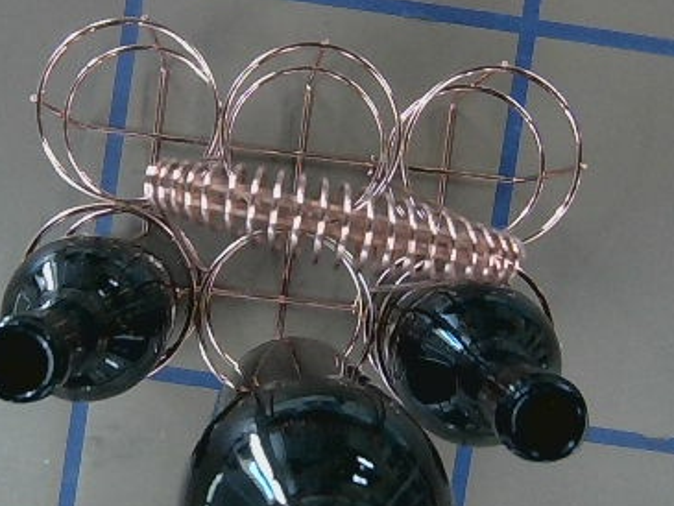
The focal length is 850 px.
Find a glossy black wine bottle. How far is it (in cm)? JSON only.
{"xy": [82, 331], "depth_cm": 29.4}
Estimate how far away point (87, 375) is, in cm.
33.9
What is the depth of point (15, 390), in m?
0.27
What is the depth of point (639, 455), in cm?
52.7
